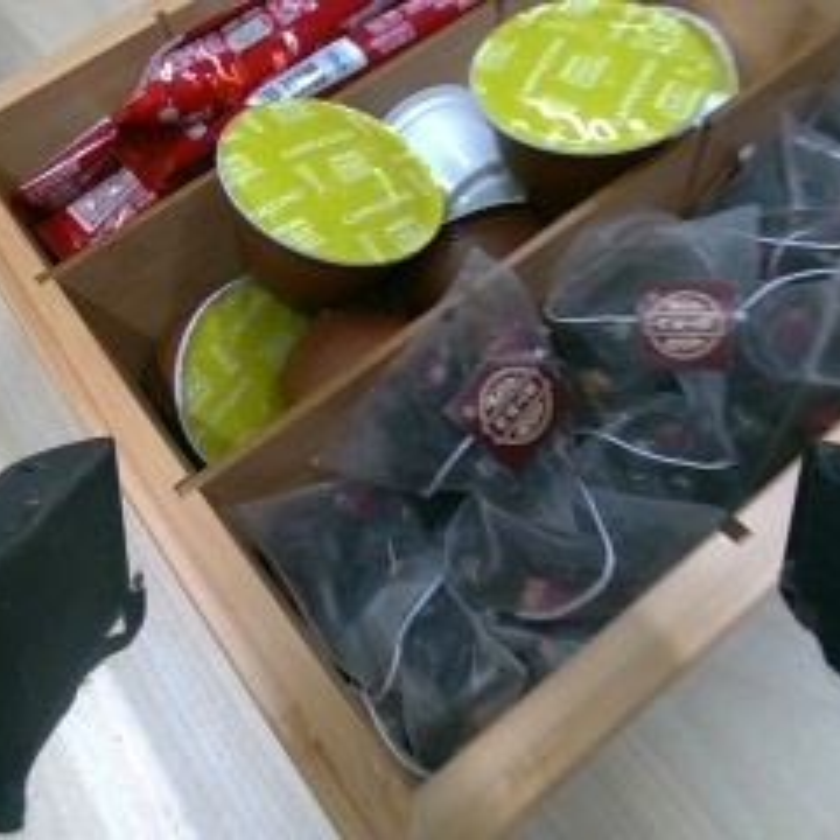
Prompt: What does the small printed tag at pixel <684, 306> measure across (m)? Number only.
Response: 0.019

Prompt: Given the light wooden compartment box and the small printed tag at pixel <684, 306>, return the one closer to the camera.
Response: light wooden compartment box

